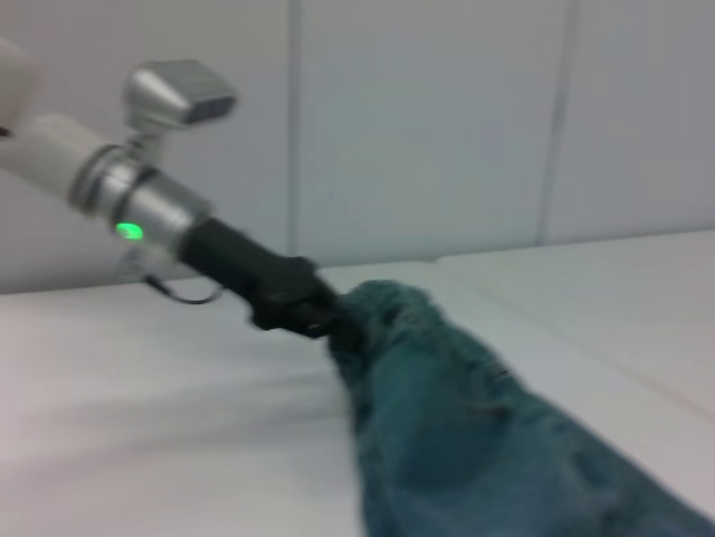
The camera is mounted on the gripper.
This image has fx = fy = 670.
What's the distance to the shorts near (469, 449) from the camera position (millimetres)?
428 mm

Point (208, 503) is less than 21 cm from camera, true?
no

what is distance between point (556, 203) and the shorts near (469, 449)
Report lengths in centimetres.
65.2 cm

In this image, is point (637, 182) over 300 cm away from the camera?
no

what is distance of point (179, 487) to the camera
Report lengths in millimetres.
420 mm

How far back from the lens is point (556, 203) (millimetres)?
1005 mm

